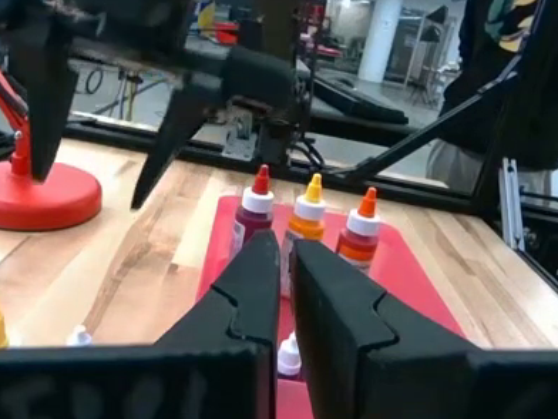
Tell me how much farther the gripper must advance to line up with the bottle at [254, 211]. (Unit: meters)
Roughly 0.299 meters.

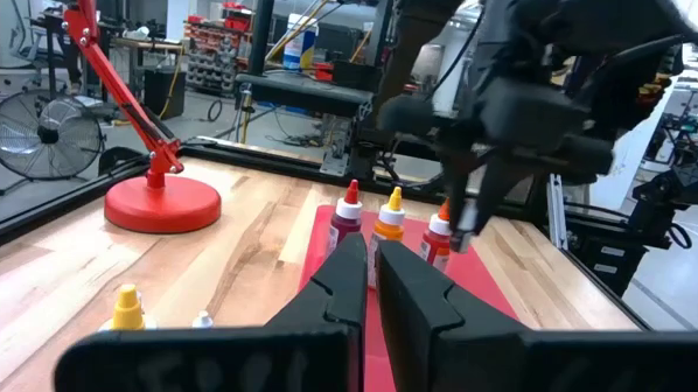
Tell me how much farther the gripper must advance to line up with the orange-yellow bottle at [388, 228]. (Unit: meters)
Roughly 0.284 meters.

